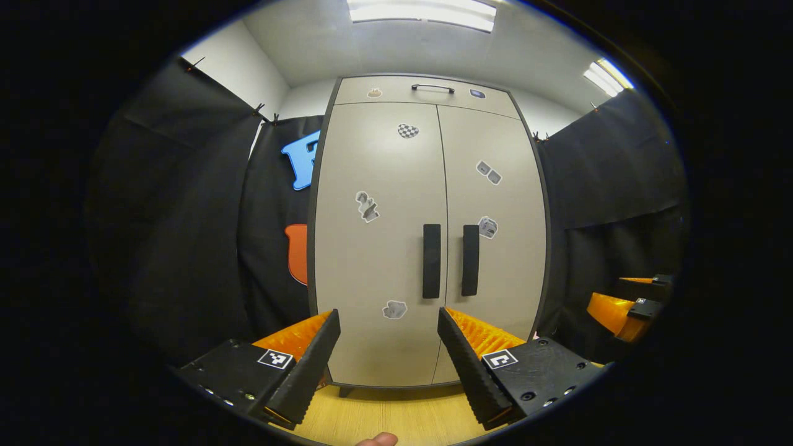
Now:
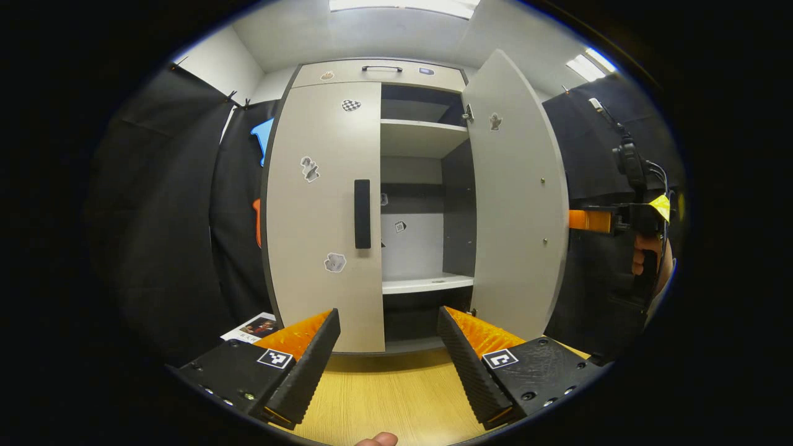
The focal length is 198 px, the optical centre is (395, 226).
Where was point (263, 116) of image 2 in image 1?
[294, 133]
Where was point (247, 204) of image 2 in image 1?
[278, 230]
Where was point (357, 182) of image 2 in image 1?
[426, 226]
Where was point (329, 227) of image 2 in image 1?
[390, 272]
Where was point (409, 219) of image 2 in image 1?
hidden
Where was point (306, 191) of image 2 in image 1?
[363, 231]
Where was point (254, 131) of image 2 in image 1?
[285, 150]
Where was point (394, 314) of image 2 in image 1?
hidden
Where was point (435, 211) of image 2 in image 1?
hidden
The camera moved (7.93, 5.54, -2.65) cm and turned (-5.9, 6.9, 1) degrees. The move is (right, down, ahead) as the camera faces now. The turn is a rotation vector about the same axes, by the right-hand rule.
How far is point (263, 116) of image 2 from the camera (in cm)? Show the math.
Match in image 1: (294, 133)
Lens distortion: too large to triangulate
Depth ≈ 70.6 cm
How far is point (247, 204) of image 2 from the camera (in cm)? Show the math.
Match in image 1: (278, 230)
Lens distortion: too large to triangulate
Depth ≈ 69.6 cm
